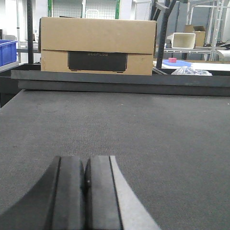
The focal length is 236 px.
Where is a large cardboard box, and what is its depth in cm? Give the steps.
Pixel: (98, 45)
Edges: (40, 44), (153, 48)
Apparent size = √((153 - 40)² + (48 - 44)²) = 113 px
Actual size ≈ 44.9 cm
Distance from the camera = focal length × actual size / apparent size = 236 × 44.9 / 113 = 93.8 cm
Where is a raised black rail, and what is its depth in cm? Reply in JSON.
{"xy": [124, 81], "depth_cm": 93.9}
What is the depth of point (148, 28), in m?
0.920
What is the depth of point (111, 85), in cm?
94.9
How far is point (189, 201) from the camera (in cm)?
35.8
